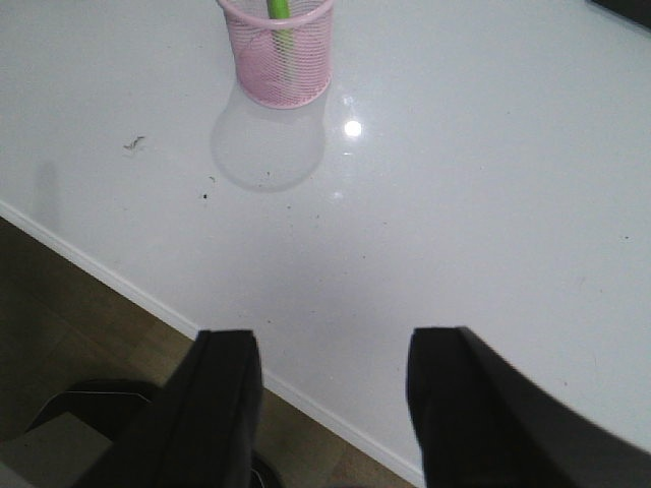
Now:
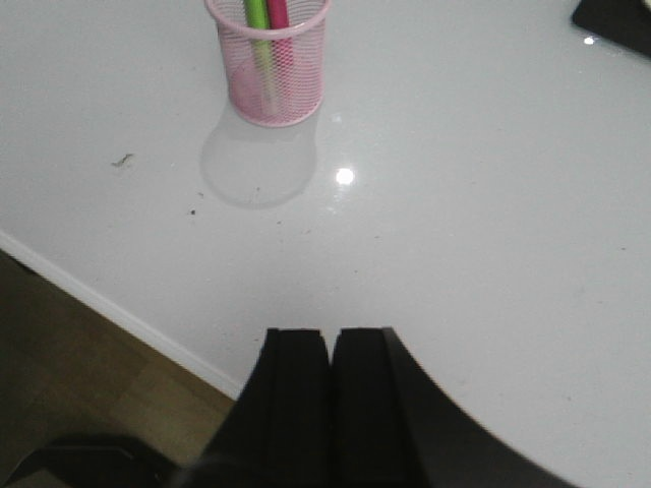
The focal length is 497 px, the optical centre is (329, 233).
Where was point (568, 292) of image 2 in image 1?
[565, 279]
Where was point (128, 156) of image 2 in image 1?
[140, 138]
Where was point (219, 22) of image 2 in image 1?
[225, 10]
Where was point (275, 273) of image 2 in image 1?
[284, 258]
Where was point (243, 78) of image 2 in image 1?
[252, 63]
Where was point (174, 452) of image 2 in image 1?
hidden
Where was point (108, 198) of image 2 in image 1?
[123, 181]
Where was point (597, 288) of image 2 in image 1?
[594, 275]
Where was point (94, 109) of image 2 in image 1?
[104, 88]
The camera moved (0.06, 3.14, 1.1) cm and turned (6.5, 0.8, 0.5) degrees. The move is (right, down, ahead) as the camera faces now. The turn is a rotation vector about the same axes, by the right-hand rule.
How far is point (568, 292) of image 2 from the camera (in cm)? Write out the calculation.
Match in image 1: (565, 279)
Lens distortion: small
With the camera's turn undone = (565, 279) rotated by (-6.5, -0.8, -0.5) degrees = (561, 334)
Shift in y = 334 - 292 = 42 px
Pixels from centre = 334 - 233 = 101 px
Depth = (focal length × move down - pixels from centre × move ahead) / shift = (497 × 3.14 - 101 × 1.1) / 42 = (1560.58 - 111.1) / 42 = 1449.48 / 42 = 34.5 cm
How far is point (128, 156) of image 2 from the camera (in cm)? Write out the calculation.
Match in image 1: (140, 138)
Lens distortion: small
With the camera's turn undone = (140, 138) rotated by (-6.5, -0.8, -0.5) degrees = (134, 197)
Shift in y = 197 - 156 = 41 px
Pixels from centre = 197 - 233 = -36 px
Depth = (focal length × move down - pixels from centre × move ahead) / shift = (497 × 3.14 - (-36) × 1.1) / 41 = (1560.58 - (-39.6)) / 41 = 1600.18 / 41 = 39.0 cm
